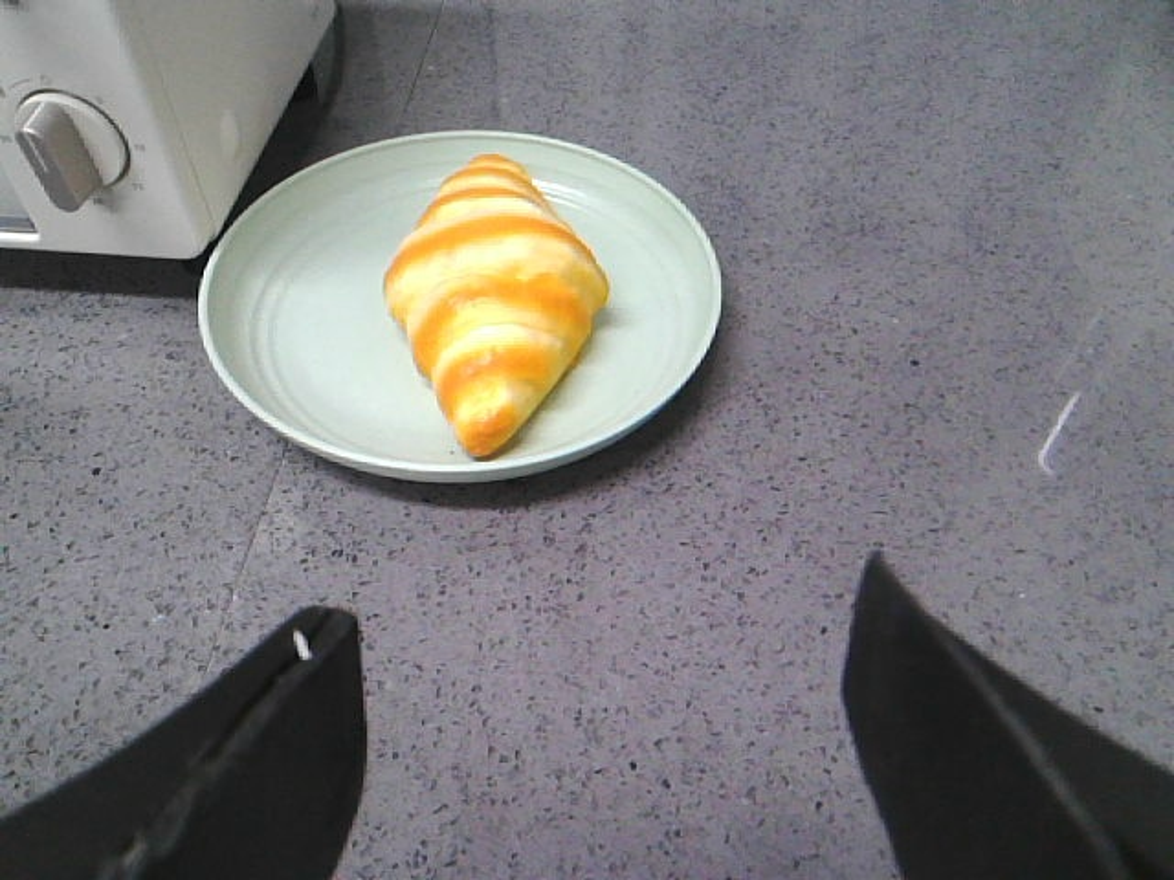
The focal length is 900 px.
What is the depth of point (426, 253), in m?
0.328
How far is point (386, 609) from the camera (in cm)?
28.2
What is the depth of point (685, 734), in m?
0.258
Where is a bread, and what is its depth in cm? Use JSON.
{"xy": [496, 292], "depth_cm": 31.6}
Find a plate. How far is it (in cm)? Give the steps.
Position in the image: (299, 334)
Endpoints: (199, 307), (719, 307)
Span in pixels = 719 - 199 = 520 px
Real span ≈ 19.1 cm
Depth = focal length * real span / span in pixels = 900 * 19.1 / 520 = 33.1 cm
